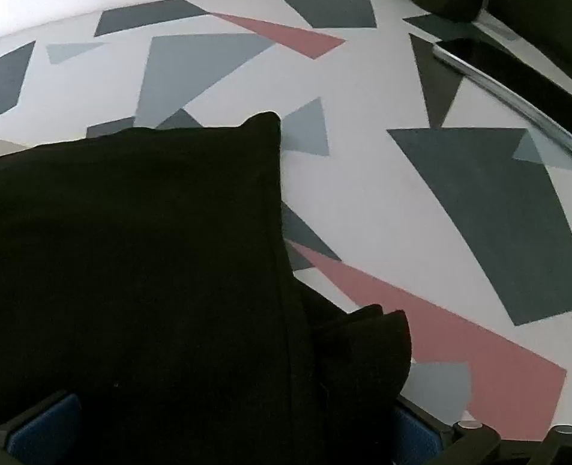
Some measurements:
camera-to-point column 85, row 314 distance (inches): 5.8
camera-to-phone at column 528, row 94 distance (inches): 11.9
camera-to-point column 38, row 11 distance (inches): 15.1
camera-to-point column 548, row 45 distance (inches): 16.3
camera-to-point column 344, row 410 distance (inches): 4.9
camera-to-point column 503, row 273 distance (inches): 7.9
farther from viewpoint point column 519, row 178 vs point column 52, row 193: point column 519, row 178
